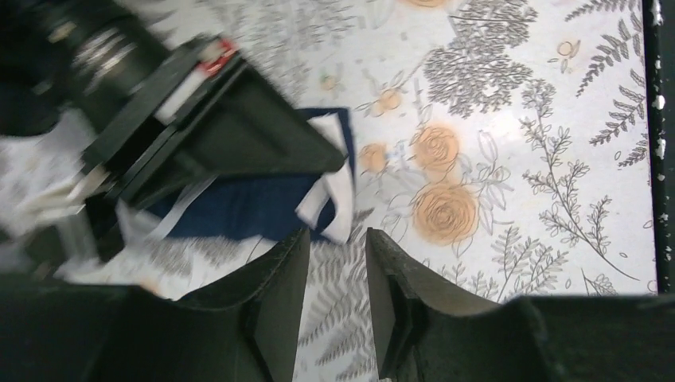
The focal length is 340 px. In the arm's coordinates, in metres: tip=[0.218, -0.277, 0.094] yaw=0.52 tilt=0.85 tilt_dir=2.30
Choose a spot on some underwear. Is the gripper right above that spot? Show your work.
Underwear: pixel (239, 205)
Spot straight below the gripper: (364, 217)
Error right in the picture ≈ -0.083 m
Error up in the picture ≈ 0.007 m
Picture right, in the arm's axes = (cos(yaw), sin(yaw)) = (cos(0.52), sin(0.52)) = (0.868, 0.497)
Picture up, in the arm's axes = (-sin(yaw), cos(yaw)) = (-0.497, 0.868)
Move = error right × picture right + error up × picture up = -0.083 × (0.868, 0.497) + 0.007 × (-0.497, 0.868) = (-0.076, -0.035) m
Goal = tip + move = (0.218, -0.277) + (-0.076, -0.035) = (0.142, -0.312) m
Distance to move = √((-0.076)² + (-0.035)²) = 0.084 m
Lined up (within 0.02 m)? 0.084 ≥ 0.02, so no
